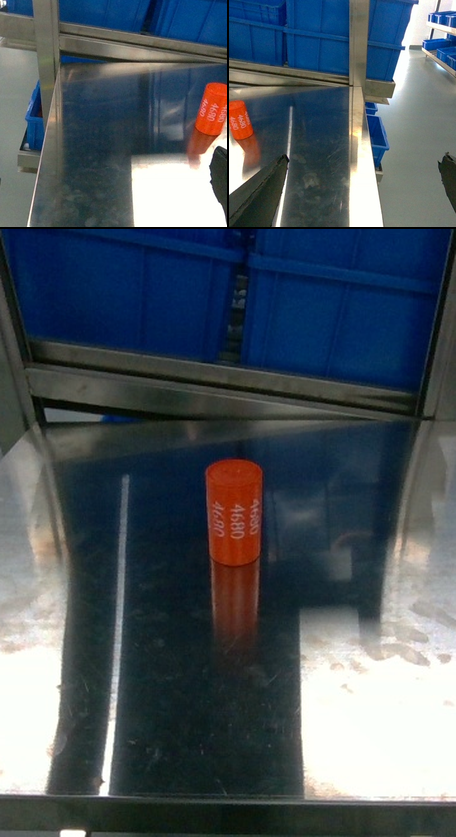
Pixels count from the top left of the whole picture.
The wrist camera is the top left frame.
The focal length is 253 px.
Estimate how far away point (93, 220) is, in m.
0.305
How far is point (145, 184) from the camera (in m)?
0.354
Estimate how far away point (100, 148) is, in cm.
41.8
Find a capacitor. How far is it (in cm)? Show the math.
Position in the image: (215, 109)
Opposite edges: (205, 134), (223, 83)
Size in pixels = sqrt((223 - 205)^2 + (134 - 83)^2) = 54 px
Physical size: about 9.6 cm
Depth = focal length * physical size / size in pixels = 253 * 9.6 / 54 = 45.0 cm
